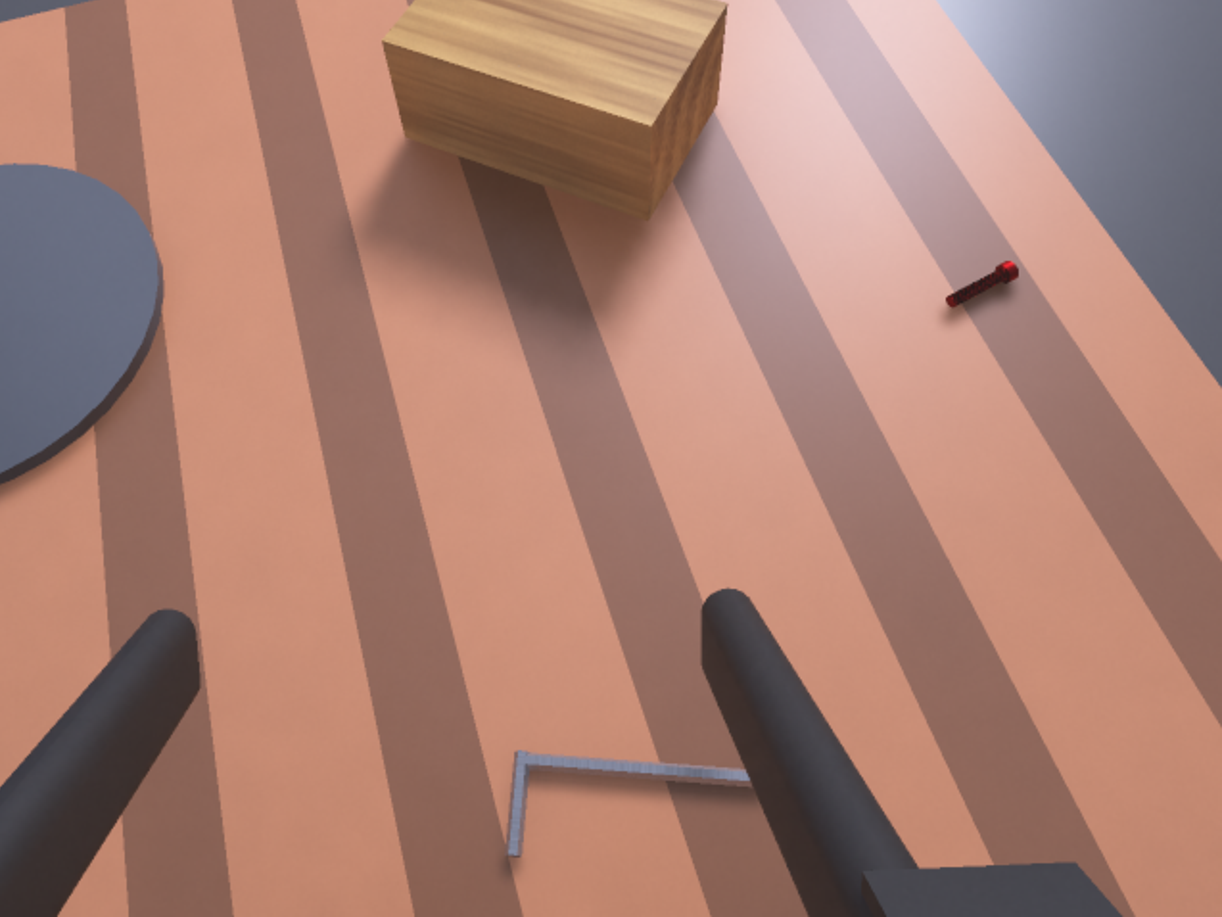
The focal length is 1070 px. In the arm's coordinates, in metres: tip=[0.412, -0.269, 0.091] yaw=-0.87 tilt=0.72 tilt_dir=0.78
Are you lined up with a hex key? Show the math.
Hex key: at (601, 768)
Going straight down, the gripper lands at: (488, 731)
Offset right in the picture ≈ 0.021 m
Offset up in the picture ≈ -0.009 m
Picture right, in the arm's axes = (cos(yaw), sin(yaw)) = (cos(-0.87), sin(-0.87)) = (0.645, -0.764)
Picture up, in the arm's axes = (-sin(yaw), cos(yaw)) = (0.764, 0.645)
Move = offset right * picture right + offset up * picture up = 0.021 * (0.645, -0.764) + (-0.009) * (0.764, 0.645) = (0.007, -0.022) m
Goal = tip + move = (0.412, -0.269) + (0.007, -0.022) = (0.419, -0.291) m
Distance to move = sqrt(0.007^2 + (-0.022)^2) = 0.023 m
Lined up (within 0.02 m)? 0.023 >= 0.02, so no
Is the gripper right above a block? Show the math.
Block: at (559, 71)
Going straight down, the gripper lands at: (488, 731)
Offset right in the picture ≈ 0.023 m
Offset up in the picture ≈ 0.139 m
Picture right, in the arm's axes = (cos(yaw), sin(yaw)) = (cos(-0.87), sin(-0.87)) = (0.645, -0.764)
Picture up, in the arm's axes = (-sin(yaw), cos(yaw)) = (0.764, 0.645)
Move = offset right * picture right + offset up * picture up = 0.023 * (0.645, -0.764) + 0.139 * (0.764, 0.645) = (0.121, 0.072) m
Goal = tip + move = (0.412, -0.269) + (0.121, 0.072) = (0.533, -0.197) m
Distance to move = sqrt(0.121^2 + 0.072^2) = 0.141 m
Lined up (within 0.02 m)? 0.141 >= 0.02, so no
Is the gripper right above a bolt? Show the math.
Bolt: at (983, 284)
Going straight down, the gripper lands at: (488, 731)
Offset right in the picture ≈ 0.114 m
Offset up in the picture ≈ 0.091 m
Picture right, in the arm's axes = (cos(yaw), sin(yaw)) = (cos(-0.87), sin(-0.87)) = (0.645, -0.764)
Picture up, in the arm's axes = (-sin(yaw), cos(yaw)) = (0.764, 0.645)
Move = offset right * picture right + offset up * picture up = 0.114 * (0.645, -0.764) + 0.091 * (0.764, 0.645) = (0.143, -0.028) m
Goal = tip + move = (0.412, -0.269) + (0.143, -0.028) = (0.555, -0.297) m
Distance to move = sqrt(0.143^2 + (-0.028)^2) = 0.146 m
Lined up (within 0.02 m)? 0.146 >= 0.02, so no
